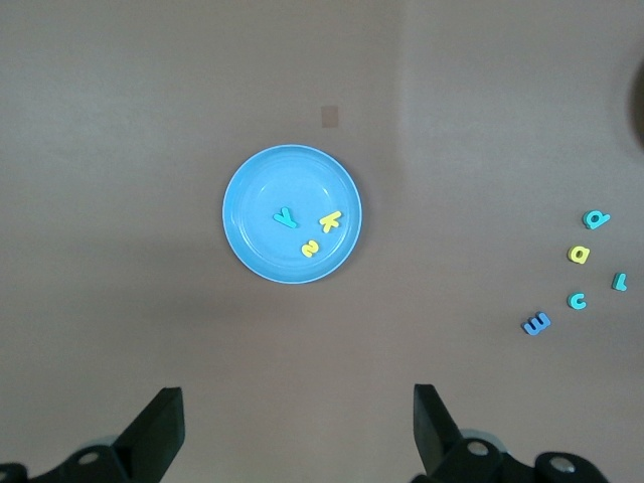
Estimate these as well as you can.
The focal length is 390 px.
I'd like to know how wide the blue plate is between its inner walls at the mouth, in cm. 18.7
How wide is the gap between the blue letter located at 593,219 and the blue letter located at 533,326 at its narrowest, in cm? 14.0
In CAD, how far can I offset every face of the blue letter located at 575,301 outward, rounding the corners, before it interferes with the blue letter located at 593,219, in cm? 9.8
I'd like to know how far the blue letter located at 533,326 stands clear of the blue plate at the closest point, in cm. 28.9
